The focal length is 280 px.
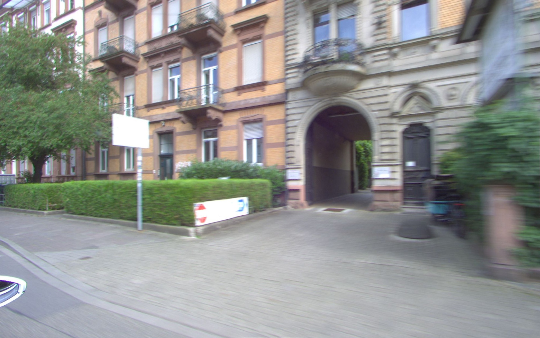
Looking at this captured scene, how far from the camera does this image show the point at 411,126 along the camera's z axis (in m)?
9.98

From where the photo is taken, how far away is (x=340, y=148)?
1959 cm

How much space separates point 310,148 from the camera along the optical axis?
12641mm

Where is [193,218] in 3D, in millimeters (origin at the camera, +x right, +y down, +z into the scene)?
(-1898, 1050, 6806)

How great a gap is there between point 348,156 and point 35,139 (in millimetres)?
19038

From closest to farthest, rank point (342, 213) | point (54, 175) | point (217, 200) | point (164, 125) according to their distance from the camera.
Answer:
point (217, 200) → point (342, 213) → point (164, 125) → point (54, 175)

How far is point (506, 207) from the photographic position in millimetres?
3744

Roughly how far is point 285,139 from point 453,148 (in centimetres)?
609

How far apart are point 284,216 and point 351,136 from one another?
12560mm

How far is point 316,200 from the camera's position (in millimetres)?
14445

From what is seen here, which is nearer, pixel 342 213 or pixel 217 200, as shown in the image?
pixel 217 200

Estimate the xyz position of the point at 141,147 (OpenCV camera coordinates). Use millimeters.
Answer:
(-3604, -711, 7701)

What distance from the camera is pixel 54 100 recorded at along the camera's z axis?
12.1m

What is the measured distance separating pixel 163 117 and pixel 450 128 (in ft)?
44.5

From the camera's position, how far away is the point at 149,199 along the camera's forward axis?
7.58m

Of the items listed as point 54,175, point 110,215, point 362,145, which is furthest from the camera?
point 362,145

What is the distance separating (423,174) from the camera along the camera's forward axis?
9.81m

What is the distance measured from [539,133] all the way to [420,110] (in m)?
6.57

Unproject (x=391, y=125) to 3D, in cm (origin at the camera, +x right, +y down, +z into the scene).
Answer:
(439, -170, 1004)

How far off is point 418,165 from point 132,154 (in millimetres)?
15507

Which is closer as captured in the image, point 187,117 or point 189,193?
point 189,193

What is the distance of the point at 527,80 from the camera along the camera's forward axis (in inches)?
160

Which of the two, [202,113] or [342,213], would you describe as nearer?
[342,213]
